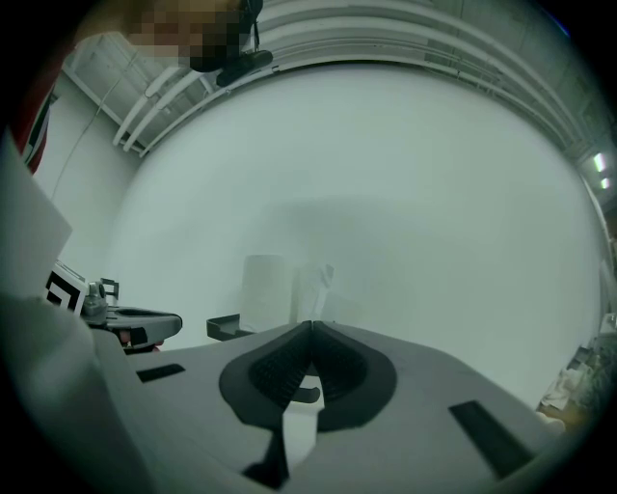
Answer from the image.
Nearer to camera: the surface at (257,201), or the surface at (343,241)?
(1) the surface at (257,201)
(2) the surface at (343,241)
2
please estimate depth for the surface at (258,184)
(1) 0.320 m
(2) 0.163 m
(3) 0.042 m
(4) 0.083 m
1
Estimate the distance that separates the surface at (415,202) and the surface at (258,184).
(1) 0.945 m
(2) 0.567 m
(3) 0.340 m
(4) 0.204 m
3
